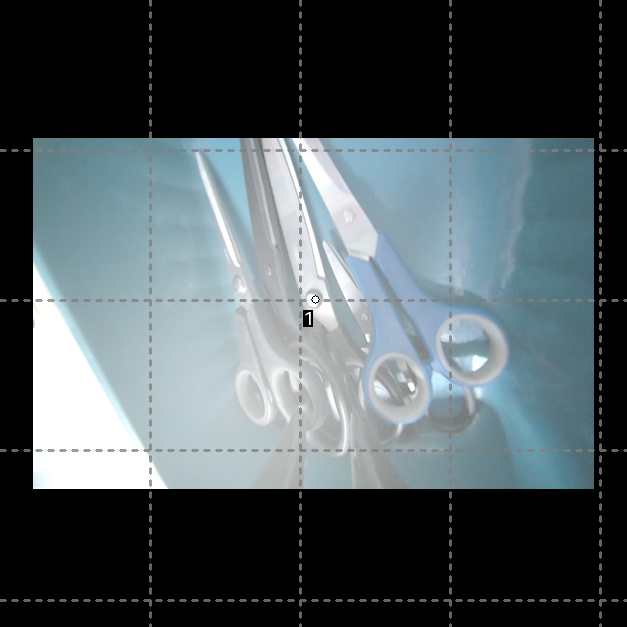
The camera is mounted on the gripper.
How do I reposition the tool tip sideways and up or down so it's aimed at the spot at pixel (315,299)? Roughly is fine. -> left by 0 centimetres; up by 5 centimetres
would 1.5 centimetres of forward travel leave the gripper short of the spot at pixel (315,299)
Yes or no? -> yes
